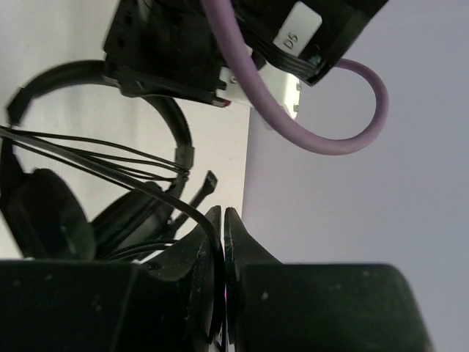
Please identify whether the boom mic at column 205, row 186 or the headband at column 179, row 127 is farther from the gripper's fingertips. the headband
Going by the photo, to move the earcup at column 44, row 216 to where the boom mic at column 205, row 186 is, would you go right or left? right
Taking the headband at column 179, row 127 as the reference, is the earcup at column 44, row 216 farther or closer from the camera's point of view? closer
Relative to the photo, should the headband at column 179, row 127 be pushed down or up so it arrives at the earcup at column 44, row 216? down
